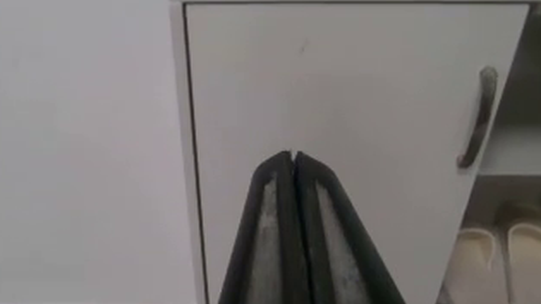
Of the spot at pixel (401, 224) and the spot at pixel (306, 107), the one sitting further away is the spot at pixel (401, 224).
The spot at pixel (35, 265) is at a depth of 1026 millimeters.
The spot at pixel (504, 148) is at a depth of 674 millimeters.
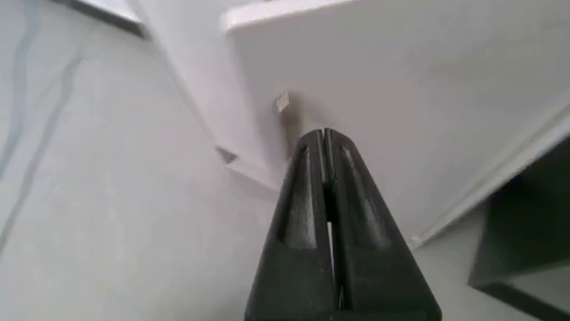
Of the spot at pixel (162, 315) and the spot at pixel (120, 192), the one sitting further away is the spot at pixel (120, 192).
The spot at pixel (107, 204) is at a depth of 1078 millimeters.
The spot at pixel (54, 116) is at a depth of 1230 millimeters.
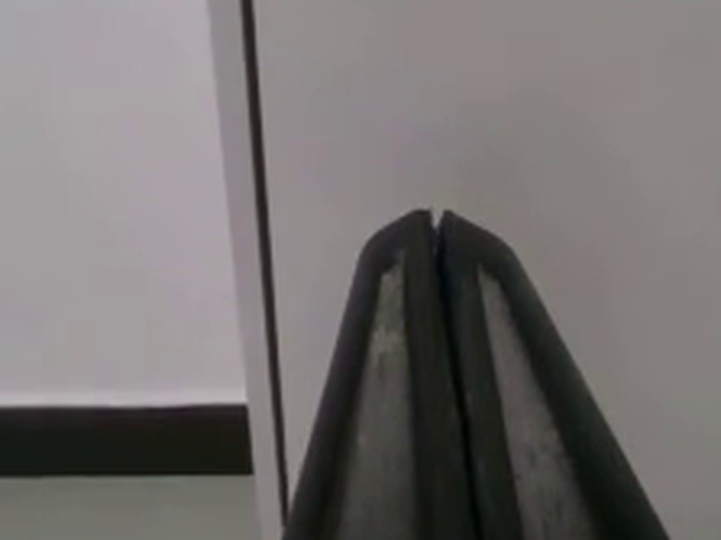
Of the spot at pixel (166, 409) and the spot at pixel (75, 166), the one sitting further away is the spot at pixel (166, 409).
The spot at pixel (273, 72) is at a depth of 338 millimeters.
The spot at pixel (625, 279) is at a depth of 400 millimeters.
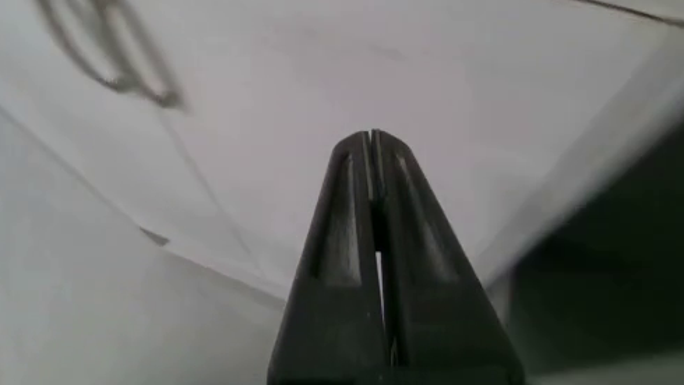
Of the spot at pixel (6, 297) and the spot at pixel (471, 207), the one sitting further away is the spot at pixel (6, 297).
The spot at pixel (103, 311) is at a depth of 978 millimeters.
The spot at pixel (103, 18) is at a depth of 290 millimeters.
